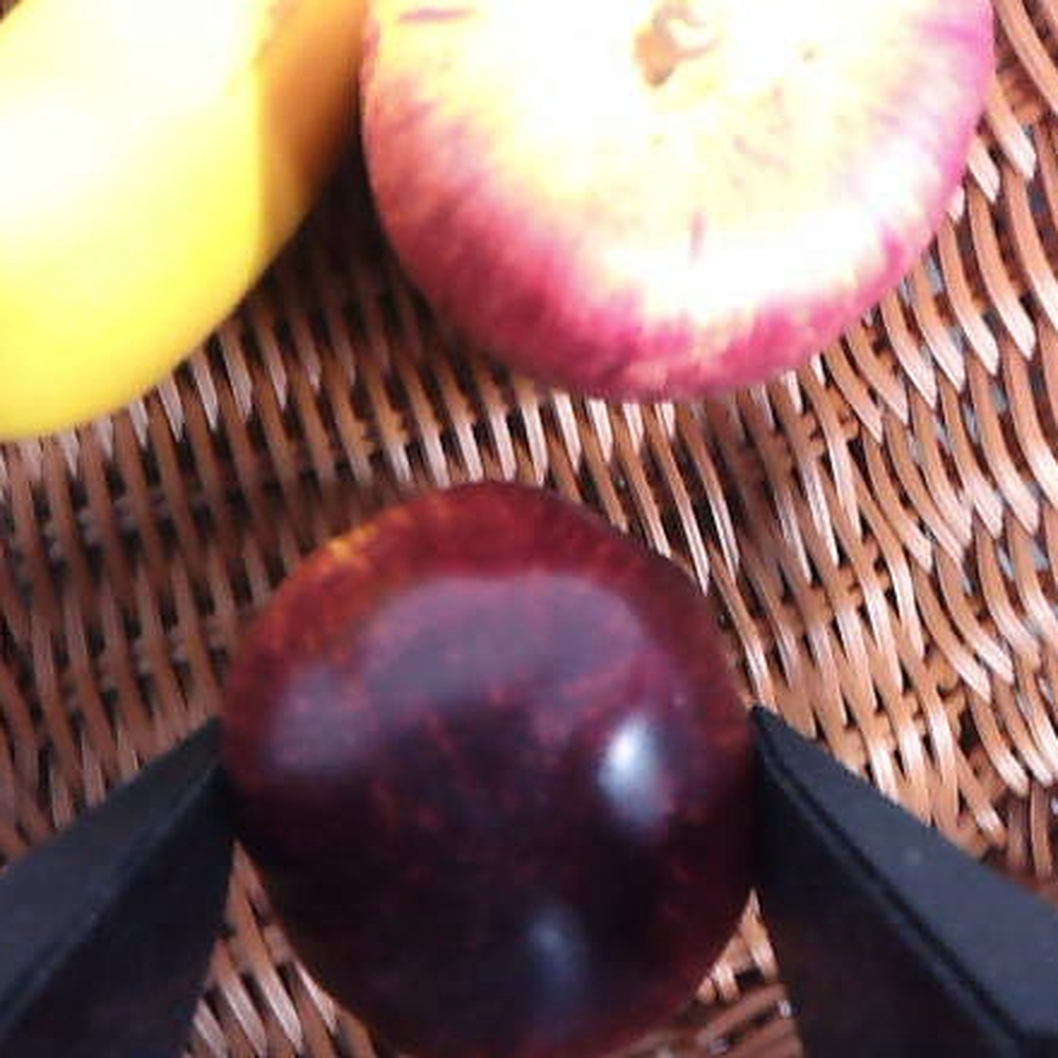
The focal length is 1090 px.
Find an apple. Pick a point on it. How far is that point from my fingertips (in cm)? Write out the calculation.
Where the fingertips would meet: pixel (502, 744), depth ≈ 12.3 cm
Apple: pixel (672, 131), depth ≈ 10.7 cm
Ahead = object depth - fingertip depth = 10.7 - 12.3 = -1.6 cm
Right of the fingertips ≈ 1.6 cm
Down from the fingertips ≈ -6.4 cm
Straight-line distance = √(ahead² + right² + down²) = √((-1.6)² + 1.6² + (-6.4)²) = 6.8 cm
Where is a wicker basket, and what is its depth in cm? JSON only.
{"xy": [960, 535], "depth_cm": 15.9}
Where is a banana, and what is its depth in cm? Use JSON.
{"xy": [78, 198], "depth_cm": 10.5}
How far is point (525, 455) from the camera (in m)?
0.169
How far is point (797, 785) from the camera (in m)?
0.102
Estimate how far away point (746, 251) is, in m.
0.107
